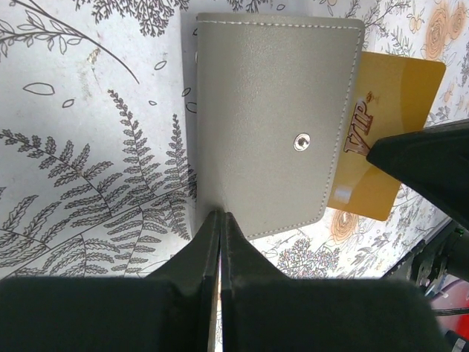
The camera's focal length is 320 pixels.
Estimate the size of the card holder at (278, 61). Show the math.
Physical size: about 10.0 cm
Edge pixels: (275, 232), (281, 15)
Apparent size = sqrt((281 - 275)^2 + (232 - 15)^2) = 217 px
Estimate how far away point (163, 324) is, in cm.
3.3
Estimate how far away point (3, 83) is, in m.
0.095
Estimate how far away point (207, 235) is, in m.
0.110
